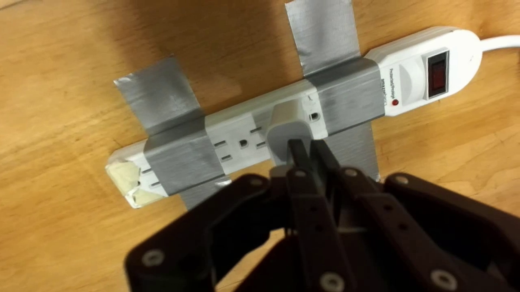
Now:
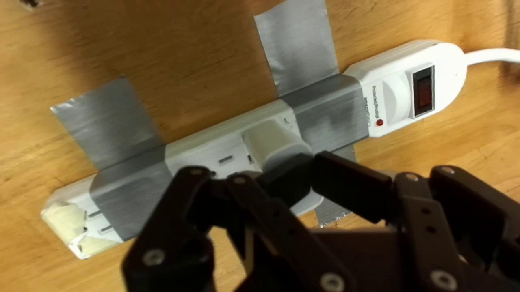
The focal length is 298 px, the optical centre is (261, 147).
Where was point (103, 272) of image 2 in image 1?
[147, 224]
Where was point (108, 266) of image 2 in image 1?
[151, 219]
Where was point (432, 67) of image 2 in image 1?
[447, 52]
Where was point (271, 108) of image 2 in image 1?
[298, 86]
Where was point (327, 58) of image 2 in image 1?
[349, 42]
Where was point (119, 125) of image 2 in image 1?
[167, 97]
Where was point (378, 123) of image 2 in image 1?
[393, 103]
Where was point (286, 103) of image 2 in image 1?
[310, 82]
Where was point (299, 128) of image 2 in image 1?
[320, 105]
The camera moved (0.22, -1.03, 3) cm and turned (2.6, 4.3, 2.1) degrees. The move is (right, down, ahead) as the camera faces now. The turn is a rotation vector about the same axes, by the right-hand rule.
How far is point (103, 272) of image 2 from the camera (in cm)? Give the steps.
Match in image 1: (147, 224)
Lens distortion: small
Corrected for the turn = (147, 224) rotated by (-2.6, -4.3, -2.1) degrees = (122, 246)
Disparity in y = 246 - 272 = -26 px
Pixels from centre = 246 - 147 = 99 px
Depth = (focal length * move down - pixels from centre * move ahead) / disparity = (298 * (-1.03) - 99 * 3) / (-26) = (-306.94 - 297) / (-26) = -603.94 / (-26) = 23.2 cm
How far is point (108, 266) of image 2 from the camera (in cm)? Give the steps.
Match in image 1: (151, 219)
Lens distortion: small
Corrected for the turn = (151, 219) rotated by (-2.6, -4.3, -2.1) degrees = (126, 241)
Disparity in y = 241 - 266 = -25 px
Pixels from centre = 241 - 147 = 94 px
Depth = (focal length * move down - pixels from centre * move ahead) / disparity = (298 * (-1.03) - 94 * 3) / (-25) = (-306.94 - 282) / (-25) = -588.94 / (-25) = 23.6 cm
